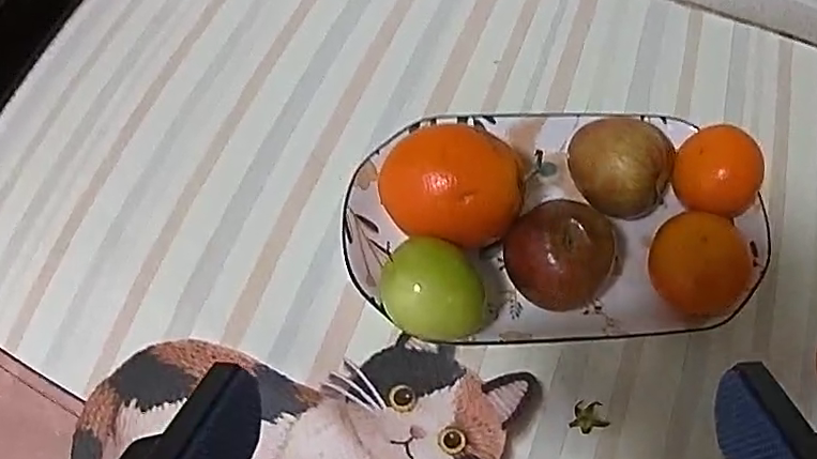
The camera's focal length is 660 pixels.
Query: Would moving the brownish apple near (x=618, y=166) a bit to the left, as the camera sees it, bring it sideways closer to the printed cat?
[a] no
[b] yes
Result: [b] yes
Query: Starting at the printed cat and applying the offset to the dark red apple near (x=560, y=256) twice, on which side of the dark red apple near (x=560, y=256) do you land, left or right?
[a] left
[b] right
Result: [b] right
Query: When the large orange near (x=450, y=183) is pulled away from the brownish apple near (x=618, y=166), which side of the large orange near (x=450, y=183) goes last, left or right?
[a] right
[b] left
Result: [a] right
